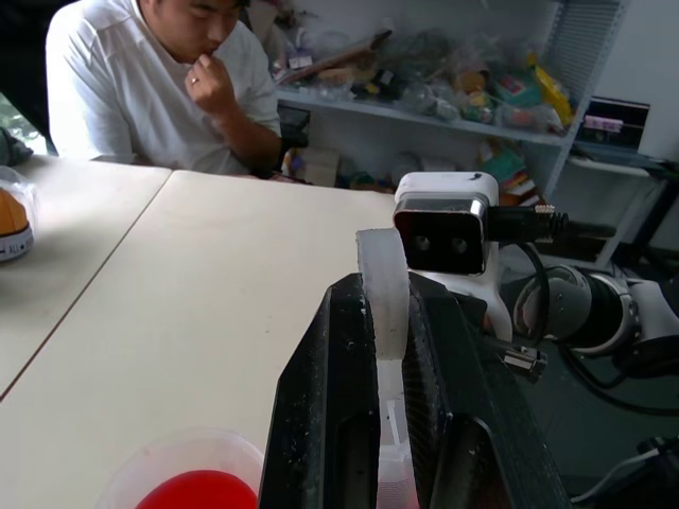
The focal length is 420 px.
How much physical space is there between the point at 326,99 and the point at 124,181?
3.349 feet

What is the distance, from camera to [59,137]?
80.3 cm

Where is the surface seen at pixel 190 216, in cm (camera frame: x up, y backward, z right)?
(5.7, -56.0, -19.2)

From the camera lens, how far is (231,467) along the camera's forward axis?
0.21 meters

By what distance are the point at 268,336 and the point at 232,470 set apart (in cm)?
17.9

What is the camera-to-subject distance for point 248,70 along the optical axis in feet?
3.04

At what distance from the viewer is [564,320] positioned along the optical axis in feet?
0.95

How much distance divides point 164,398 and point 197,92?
0.66m

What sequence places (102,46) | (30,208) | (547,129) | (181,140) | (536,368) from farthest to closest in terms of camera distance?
(547,129), (181,140), (102,46), (30,208), (536,368)

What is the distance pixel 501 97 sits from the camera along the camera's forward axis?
1.50 meters

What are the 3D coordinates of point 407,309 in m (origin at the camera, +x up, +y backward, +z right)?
(-0.010, -0.086, 0.015)

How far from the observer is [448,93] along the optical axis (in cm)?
150.4

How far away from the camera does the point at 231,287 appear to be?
0.45 m

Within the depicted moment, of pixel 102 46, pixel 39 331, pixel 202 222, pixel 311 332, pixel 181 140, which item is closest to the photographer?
pixel 311 332

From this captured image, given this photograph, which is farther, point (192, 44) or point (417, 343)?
point (192, 44)

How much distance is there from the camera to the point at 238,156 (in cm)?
99.0

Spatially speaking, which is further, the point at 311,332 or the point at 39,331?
the point at 39,331

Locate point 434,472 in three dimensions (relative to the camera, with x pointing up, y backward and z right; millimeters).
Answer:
(-32, -63, 15)

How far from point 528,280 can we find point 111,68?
0.81 meters

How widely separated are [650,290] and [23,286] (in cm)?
53.9

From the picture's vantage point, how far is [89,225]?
503 mm

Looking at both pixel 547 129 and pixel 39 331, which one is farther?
pixel 547 129

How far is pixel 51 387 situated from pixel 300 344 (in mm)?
327
